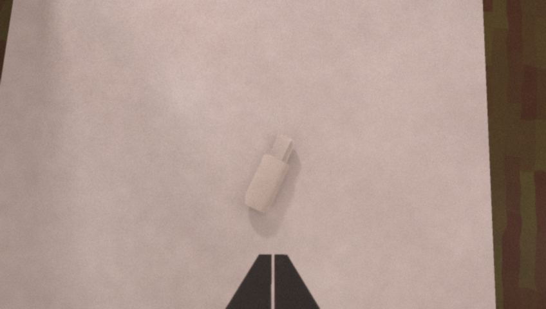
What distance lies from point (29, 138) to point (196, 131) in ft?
0.325

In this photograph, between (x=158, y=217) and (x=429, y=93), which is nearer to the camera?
(x=158, y=217)

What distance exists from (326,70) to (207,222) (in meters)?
0.127

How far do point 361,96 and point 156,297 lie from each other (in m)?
0.181

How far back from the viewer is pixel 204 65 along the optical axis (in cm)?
19.9

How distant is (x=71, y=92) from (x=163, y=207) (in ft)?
0.303

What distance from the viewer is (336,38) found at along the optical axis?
210 mm

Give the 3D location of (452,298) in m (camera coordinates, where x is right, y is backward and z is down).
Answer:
(0.117, -0.197, 0.094)

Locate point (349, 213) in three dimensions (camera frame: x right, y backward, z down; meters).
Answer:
(0.050, -0.197, 0.038)

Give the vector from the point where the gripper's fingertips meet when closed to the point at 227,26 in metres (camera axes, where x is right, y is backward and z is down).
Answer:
(-0.031, -0.084, -0.128)

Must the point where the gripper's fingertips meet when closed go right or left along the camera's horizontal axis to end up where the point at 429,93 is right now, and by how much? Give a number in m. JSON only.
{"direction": "right", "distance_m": 0.110}

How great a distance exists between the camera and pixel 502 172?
212 millimetres

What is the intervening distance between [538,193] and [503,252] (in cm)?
5.0

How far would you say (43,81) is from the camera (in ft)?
0.618

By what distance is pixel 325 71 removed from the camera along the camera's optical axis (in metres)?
0.207

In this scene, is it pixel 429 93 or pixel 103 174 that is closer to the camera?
pixel 103 174

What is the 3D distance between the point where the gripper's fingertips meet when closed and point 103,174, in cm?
12.6

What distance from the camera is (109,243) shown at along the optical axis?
18.1 centimetres

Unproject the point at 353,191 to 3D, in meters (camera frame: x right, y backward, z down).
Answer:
(0.053, -0.199, 0.024)

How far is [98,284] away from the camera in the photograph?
17.8cm

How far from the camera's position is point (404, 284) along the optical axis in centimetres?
19.5

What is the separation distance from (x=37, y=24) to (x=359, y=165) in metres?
0.225

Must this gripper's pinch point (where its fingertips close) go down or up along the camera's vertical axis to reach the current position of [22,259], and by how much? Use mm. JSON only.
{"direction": "down", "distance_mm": 19}

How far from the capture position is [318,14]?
21.1cm
